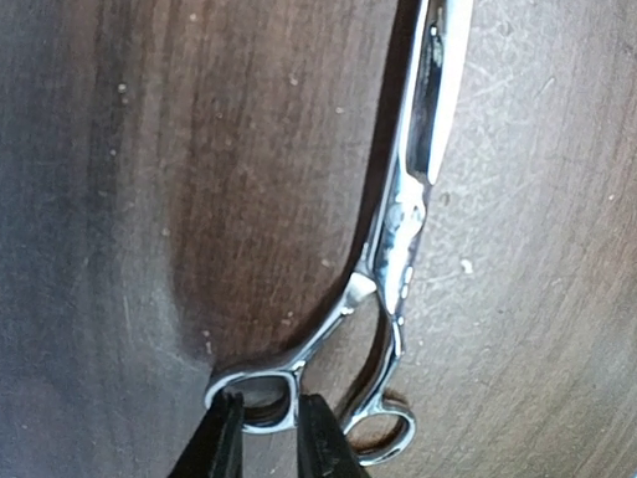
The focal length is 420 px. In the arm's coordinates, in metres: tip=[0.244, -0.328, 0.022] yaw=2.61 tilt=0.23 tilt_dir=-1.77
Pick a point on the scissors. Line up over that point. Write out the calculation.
Scissors: at (383, 271)
Going straight down, the gripper lands at: (273, 379)
Offset right in the image ≈ 0.026 m
Offset up in the image ≈ 0.033 m
Image right, in the arm's axes = (cos(yaw), sin(yaw)) = (cos(2.61), sin(2.61)) = (-0.862, 0.507)
Image up, in the arm's axes = (-sin(yaw), cos(yaw)) = (-0.507, -0.862)
Move = offset right × image right + offset up × image up = 0.026 × (-0.862, 0.507) + 0.033 × (-0.507, -0.862) = (-0.039, -0.015) m
Target = tip + move = (0.244, -0.328) + (-0.039, -0.015) = (0.205, -0.343) m
Length of the move = √((-0.039)² + (-0.015)²) = 0.042 m
Lined up before the move (within 0.02 m)? 0.042 ≥ 0.02, so no
